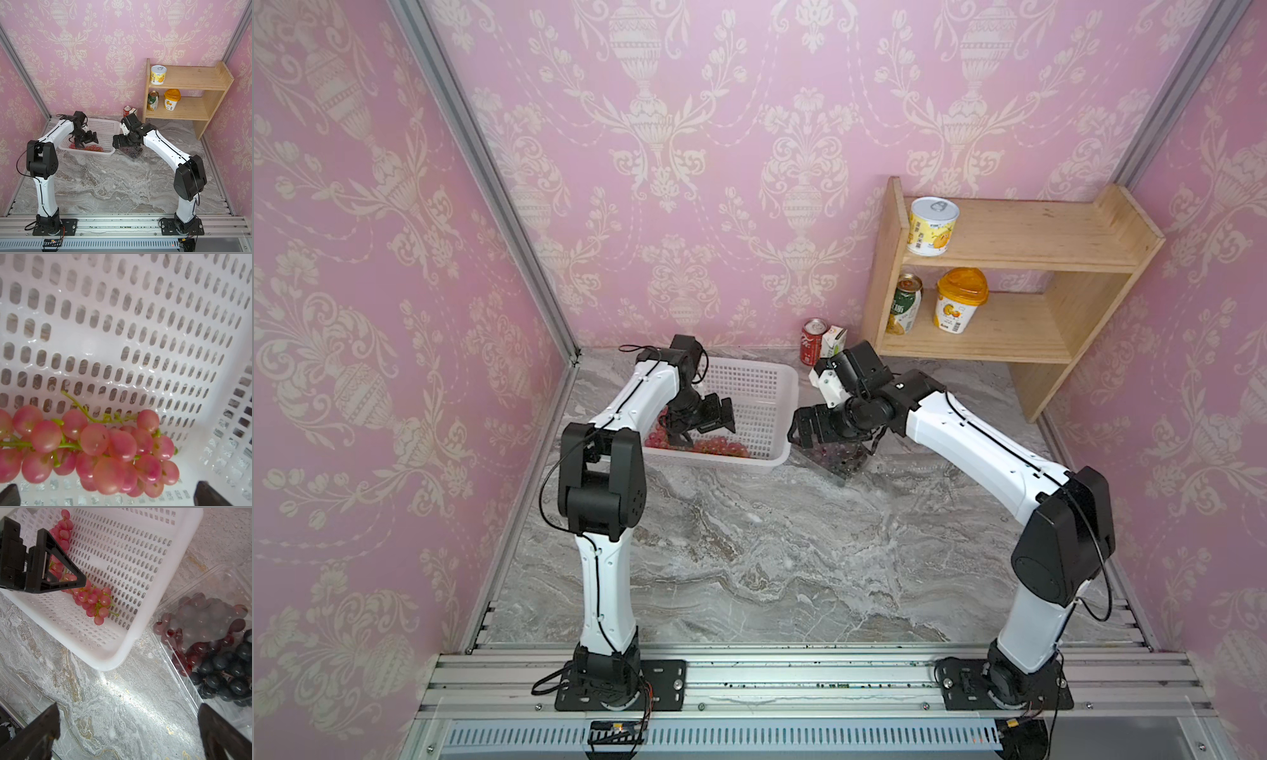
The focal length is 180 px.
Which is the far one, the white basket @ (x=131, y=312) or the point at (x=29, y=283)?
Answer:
white basket @ (x=131, y=312)
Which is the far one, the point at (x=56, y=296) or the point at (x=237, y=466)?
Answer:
point at (x=237, y=466)
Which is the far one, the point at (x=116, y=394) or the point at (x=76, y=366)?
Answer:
point at (x=116, y=394)
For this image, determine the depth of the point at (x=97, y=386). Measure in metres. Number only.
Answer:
0.140
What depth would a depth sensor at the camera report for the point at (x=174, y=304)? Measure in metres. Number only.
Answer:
0.143
